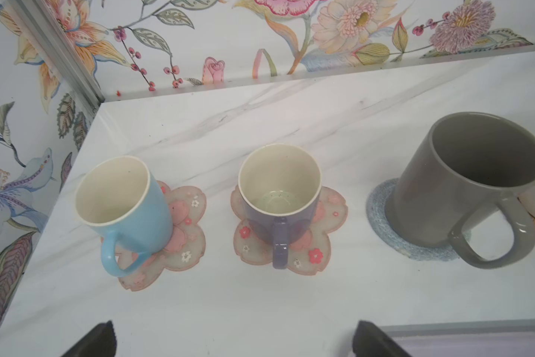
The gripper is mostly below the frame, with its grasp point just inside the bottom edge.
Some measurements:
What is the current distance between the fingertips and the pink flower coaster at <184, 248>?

9.7 in

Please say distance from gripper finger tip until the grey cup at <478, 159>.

11.5 in

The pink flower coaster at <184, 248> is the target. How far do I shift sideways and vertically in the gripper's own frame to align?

2.6 in to the left; 4.7 in down

